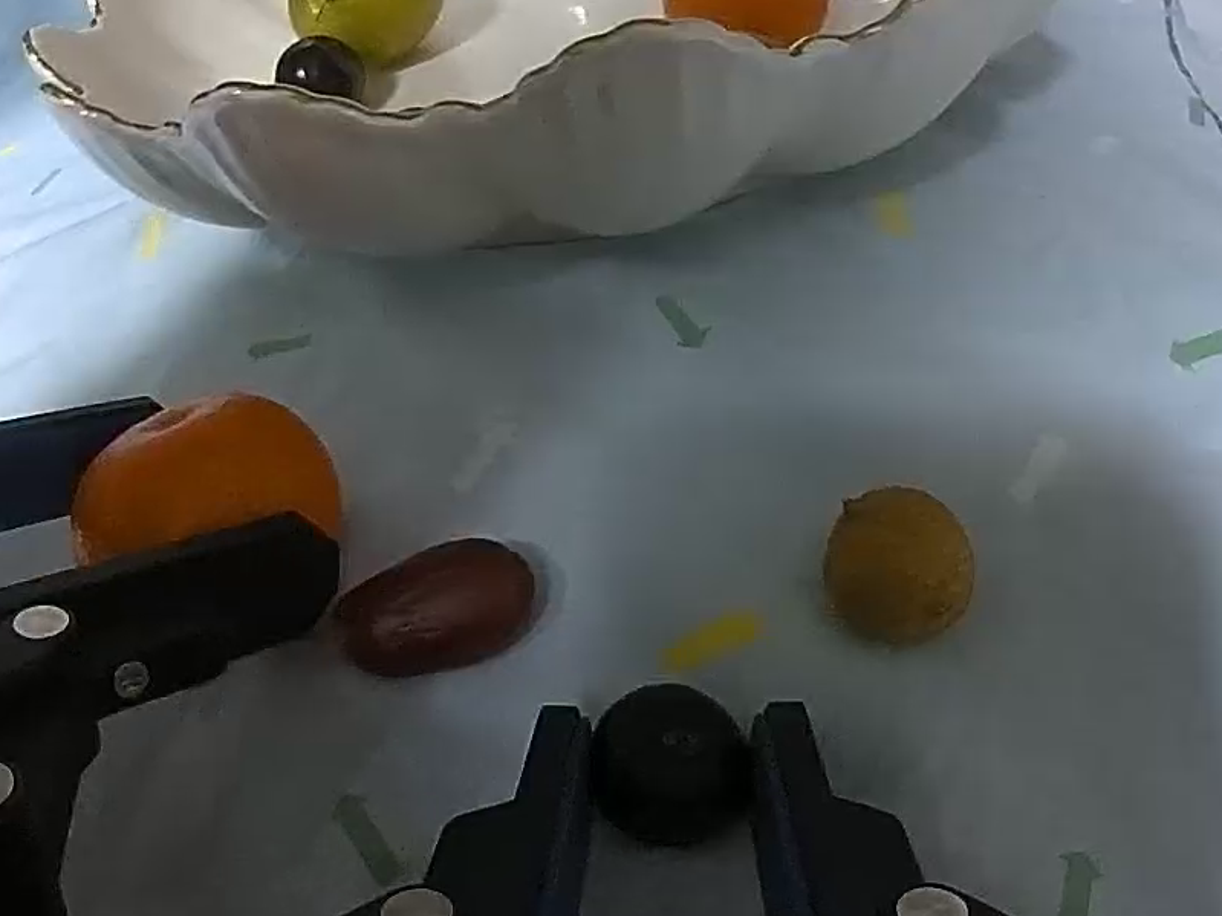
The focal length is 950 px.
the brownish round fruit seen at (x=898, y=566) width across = 0.022 metres
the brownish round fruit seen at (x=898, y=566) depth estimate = 0.128 metres
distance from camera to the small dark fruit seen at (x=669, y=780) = 0.113 metres
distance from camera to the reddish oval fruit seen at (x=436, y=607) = 0.137 metres
